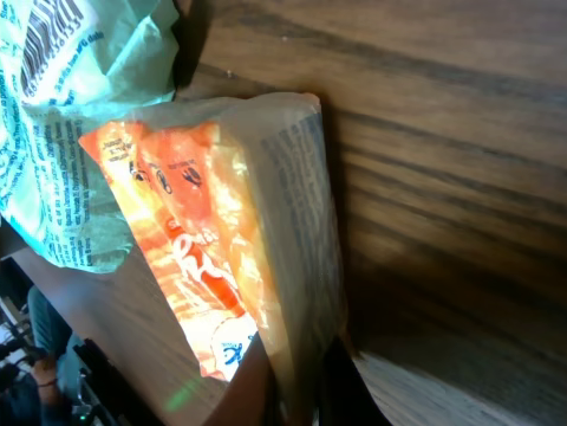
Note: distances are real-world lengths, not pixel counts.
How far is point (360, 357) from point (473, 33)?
0.261 ft

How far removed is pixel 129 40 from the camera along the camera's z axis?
7.7 centimetres

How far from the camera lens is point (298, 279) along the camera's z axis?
0.226ft

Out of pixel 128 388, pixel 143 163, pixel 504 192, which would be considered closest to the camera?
pixel 504 192

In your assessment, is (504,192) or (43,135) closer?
(504,192)

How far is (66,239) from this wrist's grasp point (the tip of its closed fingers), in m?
0.086

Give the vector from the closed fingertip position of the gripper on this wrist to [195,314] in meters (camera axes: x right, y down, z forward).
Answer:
(-0.029, -0.009, 0.004)

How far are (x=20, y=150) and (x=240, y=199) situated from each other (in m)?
0.099

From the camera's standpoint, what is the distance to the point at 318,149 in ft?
0.233

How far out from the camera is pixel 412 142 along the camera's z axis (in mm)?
61

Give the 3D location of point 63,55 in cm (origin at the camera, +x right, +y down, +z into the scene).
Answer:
(-4.4, -3.1, 7.9)

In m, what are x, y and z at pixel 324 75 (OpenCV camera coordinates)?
(0.007, -0.025, 0.068)

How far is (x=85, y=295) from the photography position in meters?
0.349

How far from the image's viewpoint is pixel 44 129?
94 mm

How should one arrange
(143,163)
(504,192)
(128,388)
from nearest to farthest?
(504,192), (143,163), (128,388)

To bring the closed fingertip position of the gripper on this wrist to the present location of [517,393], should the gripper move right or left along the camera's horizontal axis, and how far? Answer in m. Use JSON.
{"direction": "right", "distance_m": 0.037}

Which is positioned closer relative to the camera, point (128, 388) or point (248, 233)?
point (248, 233)

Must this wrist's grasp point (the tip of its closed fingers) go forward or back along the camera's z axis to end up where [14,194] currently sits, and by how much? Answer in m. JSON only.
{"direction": "forward", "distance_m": 0.042}

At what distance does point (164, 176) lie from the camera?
7.2 centimetres

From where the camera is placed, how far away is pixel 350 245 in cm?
8.3

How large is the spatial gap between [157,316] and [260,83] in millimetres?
172

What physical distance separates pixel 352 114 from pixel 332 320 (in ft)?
0.141

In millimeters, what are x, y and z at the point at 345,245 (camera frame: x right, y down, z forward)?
(14, 7, 84)

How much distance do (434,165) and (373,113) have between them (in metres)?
0.013

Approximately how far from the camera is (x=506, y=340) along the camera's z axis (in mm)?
65

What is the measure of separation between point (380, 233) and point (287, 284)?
22 millimetres
